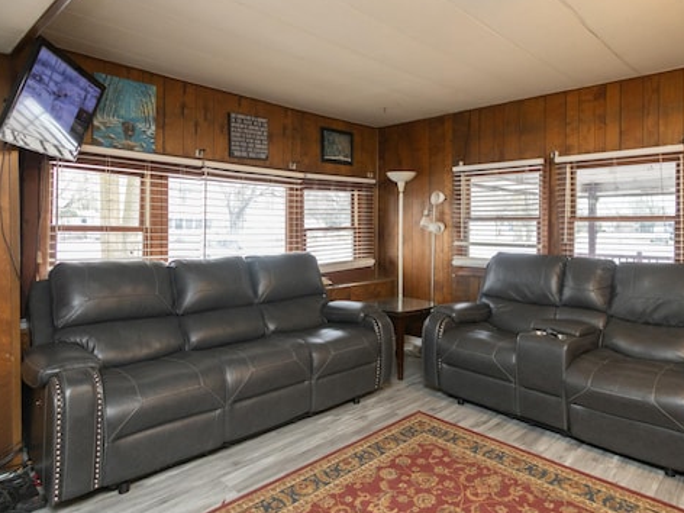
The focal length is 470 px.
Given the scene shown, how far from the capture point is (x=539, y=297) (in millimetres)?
3520

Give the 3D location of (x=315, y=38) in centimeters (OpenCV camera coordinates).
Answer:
(-16, -133, 290)

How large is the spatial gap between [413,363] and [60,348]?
298cm

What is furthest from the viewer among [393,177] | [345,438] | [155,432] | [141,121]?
[393,177]

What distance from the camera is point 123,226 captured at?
348 centimetres

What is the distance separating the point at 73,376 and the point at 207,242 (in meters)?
1.82

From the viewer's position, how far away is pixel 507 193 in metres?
4.28

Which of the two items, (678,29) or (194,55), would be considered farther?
(194,55)

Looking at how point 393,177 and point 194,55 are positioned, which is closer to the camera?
point 194,55

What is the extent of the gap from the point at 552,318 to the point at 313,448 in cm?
193

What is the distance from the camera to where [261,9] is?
2538mm

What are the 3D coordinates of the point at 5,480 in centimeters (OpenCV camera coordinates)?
(-171, 114, 249)

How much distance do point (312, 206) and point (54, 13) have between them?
272cm

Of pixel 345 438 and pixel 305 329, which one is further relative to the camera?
pixel 305 329

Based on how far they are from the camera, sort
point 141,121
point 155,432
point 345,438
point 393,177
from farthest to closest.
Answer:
point 393,177, point 141,121, point 345,438, point 155,432

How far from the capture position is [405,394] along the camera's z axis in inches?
143

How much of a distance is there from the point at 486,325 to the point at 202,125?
109 inches

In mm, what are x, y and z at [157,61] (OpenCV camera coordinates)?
(-1252, -1328, 3321)

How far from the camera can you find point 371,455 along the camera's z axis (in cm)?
265

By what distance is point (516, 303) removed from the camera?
3.65 m

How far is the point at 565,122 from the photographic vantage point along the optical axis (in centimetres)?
385

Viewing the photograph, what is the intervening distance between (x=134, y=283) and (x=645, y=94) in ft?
12.7

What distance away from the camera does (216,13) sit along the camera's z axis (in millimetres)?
2594
